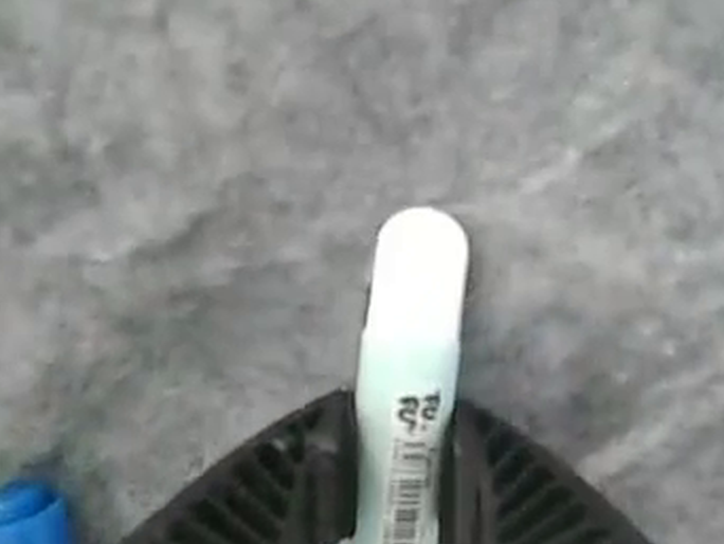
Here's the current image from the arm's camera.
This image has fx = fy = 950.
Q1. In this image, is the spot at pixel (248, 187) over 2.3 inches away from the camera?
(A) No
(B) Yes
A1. (B) Yes

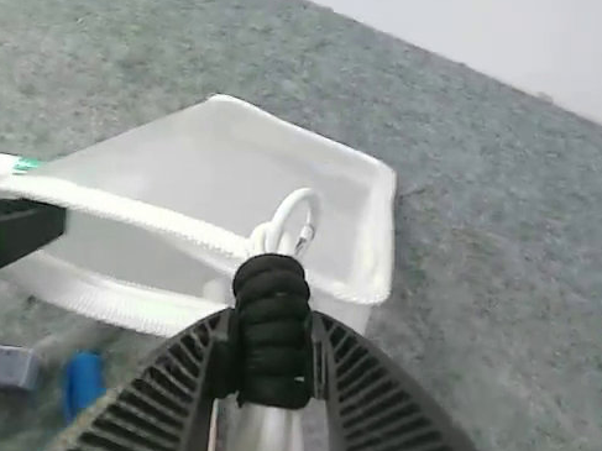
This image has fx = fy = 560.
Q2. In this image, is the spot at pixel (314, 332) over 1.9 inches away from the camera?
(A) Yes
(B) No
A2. (A) Yes

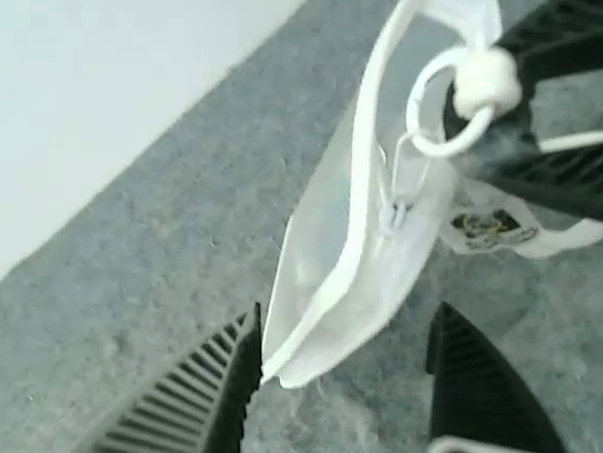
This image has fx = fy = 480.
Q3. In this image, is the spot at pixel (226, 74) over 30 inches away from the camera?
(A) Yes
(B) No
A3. (B) No

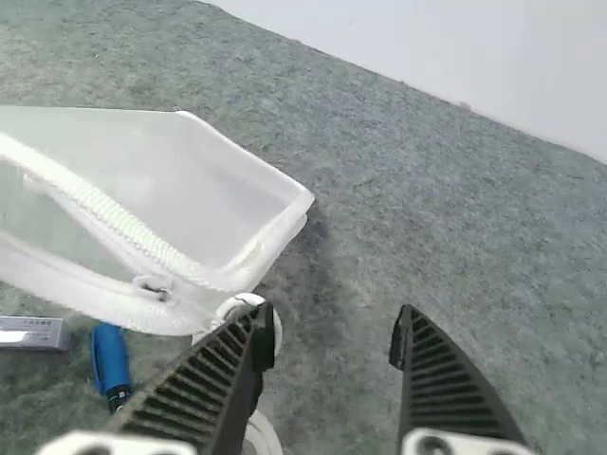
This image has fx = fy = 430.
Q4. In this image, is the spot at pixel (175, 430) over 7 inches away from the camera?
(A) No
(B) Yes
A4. (A) No

